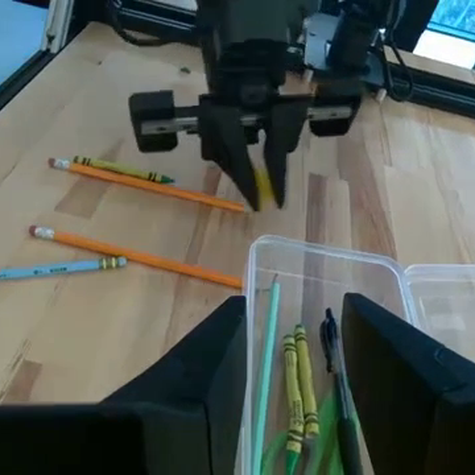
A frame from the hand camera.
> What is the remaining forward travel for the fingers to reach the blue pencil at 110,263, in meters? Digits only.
0.199
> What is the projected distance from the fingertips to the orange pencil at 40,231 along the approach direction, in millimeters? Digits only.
212
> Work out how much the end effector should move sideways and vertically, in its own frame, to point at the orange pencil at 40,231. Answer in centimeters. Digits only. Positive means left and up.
[17.4, -5.4]
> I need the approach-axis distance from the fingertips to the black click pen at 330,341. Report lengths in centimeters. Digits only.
17.4
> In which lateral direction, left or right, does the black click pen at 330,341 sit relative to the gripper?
right
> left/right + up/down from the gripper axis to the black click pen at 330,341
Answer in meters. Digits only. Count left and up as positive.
[-0.046, -0.126]
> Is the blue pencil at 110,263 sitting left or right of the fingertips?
left
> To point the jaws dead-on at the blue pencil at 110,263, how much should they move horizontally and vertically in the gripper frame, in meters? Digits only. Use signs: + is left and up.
[0.118, -0.075]
